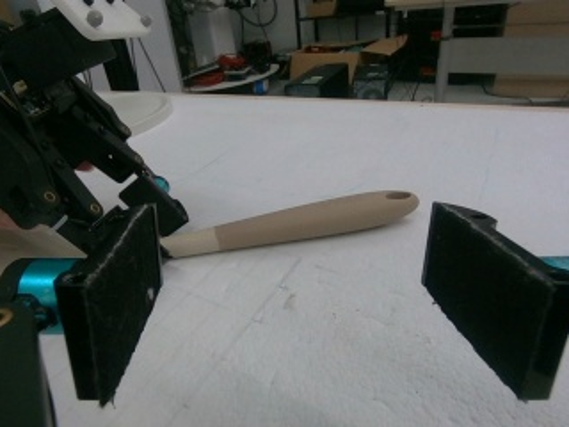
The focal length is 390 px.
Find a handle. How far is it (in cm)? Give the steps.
Position in the image: (363, 210)
Endpoints: (167, 250), (416, 200)
Apparent size = sqrt((416 - 167)**2 + (250 - 200)**2) = 254 px
Actual size ~ 14.1 cm
Distance = focal length * actual size / apparent size = 390 * 14.1 / 254 = 21.6 cm
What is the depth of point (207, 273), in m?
0.208
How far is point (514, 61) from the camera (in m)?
1.566
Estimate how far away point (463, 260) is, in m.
0.085
